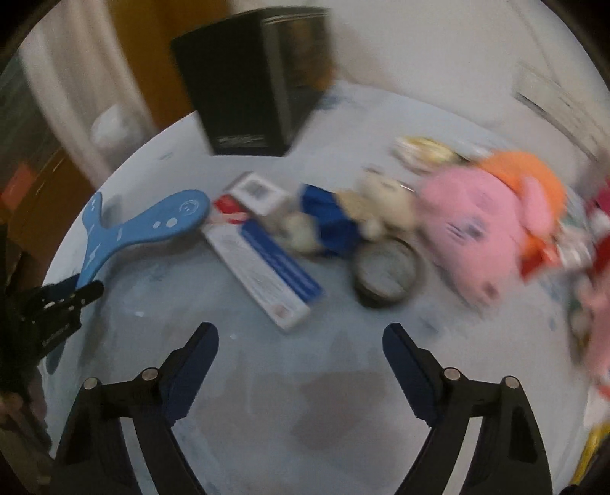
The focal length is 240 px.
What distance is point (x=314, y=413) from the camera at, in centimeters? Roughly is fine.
approximately 14cm
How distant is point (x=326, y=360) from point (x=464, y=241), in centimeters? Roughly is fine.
approximately 13cm
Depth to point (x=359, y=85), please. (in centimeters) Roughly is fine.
approximately 38cm
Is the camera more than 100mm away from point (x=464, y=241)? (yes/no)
yes
